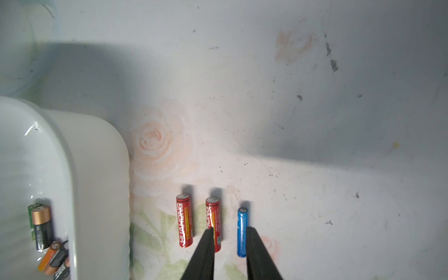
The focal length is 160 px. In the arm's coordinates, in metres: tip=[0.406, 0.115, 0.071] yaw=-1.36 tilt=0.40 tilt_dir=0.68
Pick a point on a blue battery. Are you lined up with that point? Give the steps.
Blue battery: pixel (241, 232)
Where the gripper would land: (236, 192)
Error right in the picture ~ 0.006 m
Error up in the picture ~ -0.033 m
Picture right, in the arm's axes = (cos(yaw), sin(yaw)) = (cos(-1.36), sin(-1.36)) = (0.209, -0.978)
Picture up, in the arm's axes = (-sin(yaw), cos(yaw)) = (0.978, 0.209)
Move = error right * picture right + error up * picture up = 0.006 * (0.209, -0.978) + (-0.033) * (0.978, 0.209) = (-0.031, -0.013) m
Target = tip + move = (0.406, 0.115) + (-0.031, -0.013) = (0.375, 0.102) m
Distance to move = sqrt((-0.031)**2 + (-0.013)**2) = 0.034 m
Lined up (within 0.02 m)? 0.034 >= 0.02, so no
